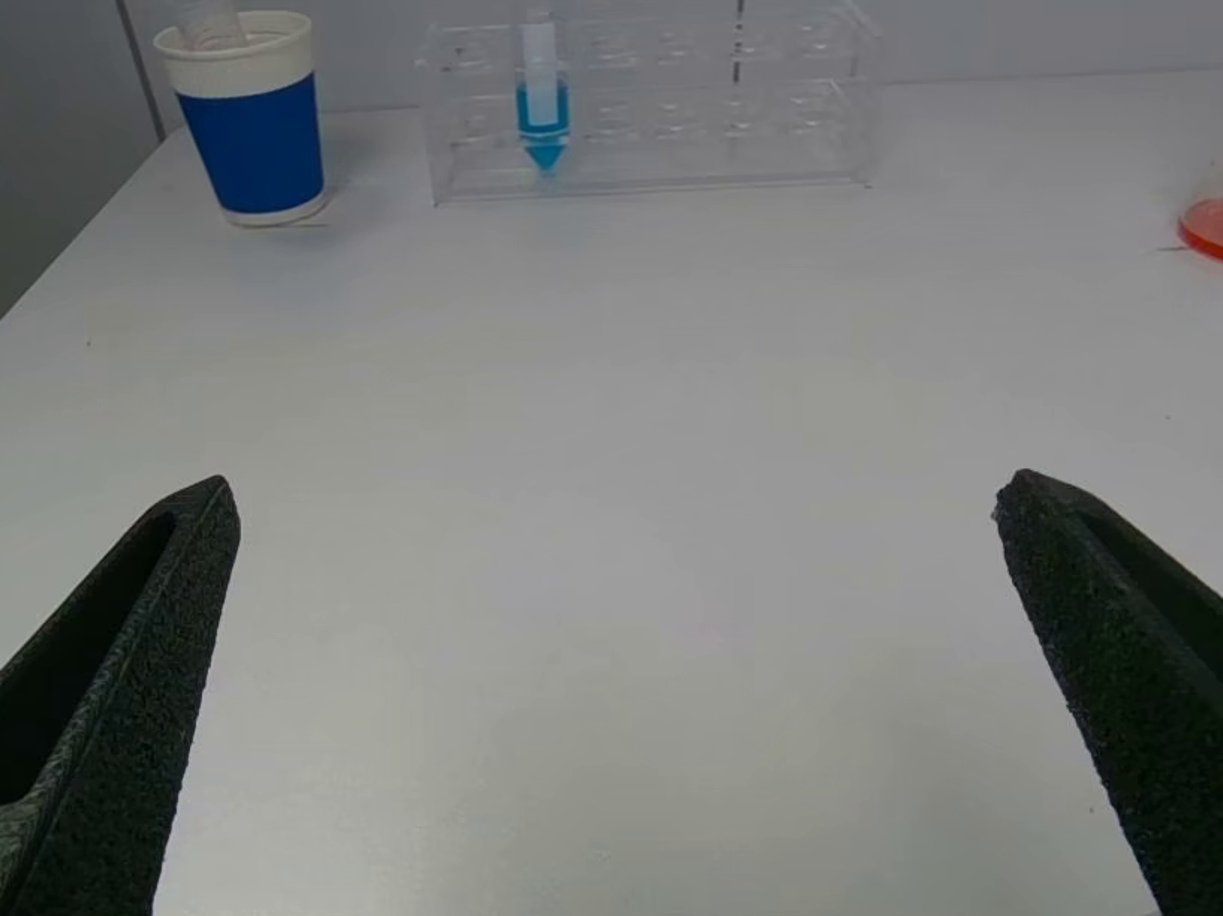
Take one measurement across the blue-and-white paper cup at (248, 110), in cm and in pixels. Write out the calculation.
True size ≈ 6.6 cm
Edge pixels: (183, 116), (316, 104)
Size in pixels = sqrt((316 - 183)^2 + (116 - 104)^2) = 134 px
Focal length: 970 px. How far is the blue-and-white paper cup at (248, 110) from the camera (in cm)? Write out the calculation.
Distance = focal length * true size / size in pixels = 970 * 6.6 / 134 = 47.8 cm
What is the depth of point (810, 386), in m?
0.377
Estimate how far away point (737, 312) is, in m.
0.426
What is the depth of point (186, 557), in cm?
10.5
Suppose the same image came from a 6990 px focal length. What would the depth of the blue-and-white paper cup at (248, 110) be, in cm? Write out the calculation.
Distance = focal length * true size / size in pixels = 6990 * 6.6 / 134 = 344.3 cm
